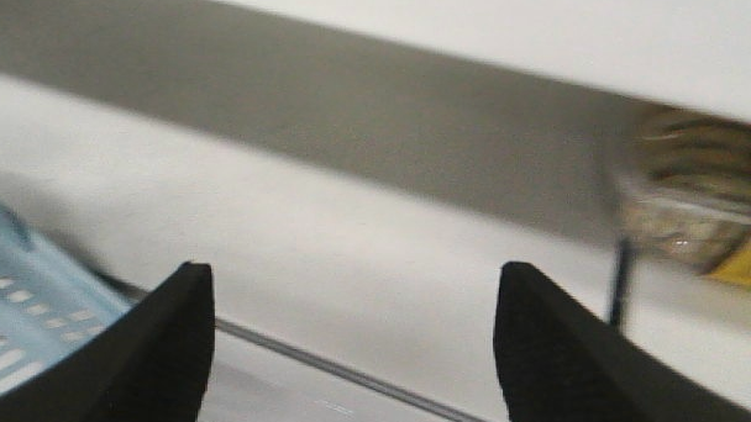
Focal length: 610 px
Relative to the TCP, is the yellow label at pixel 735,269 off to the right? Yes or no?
Yes.
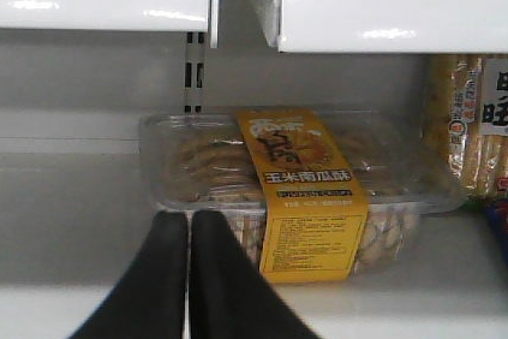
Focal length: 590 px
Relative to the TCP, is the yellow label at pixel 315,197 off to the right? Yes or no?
Yes.
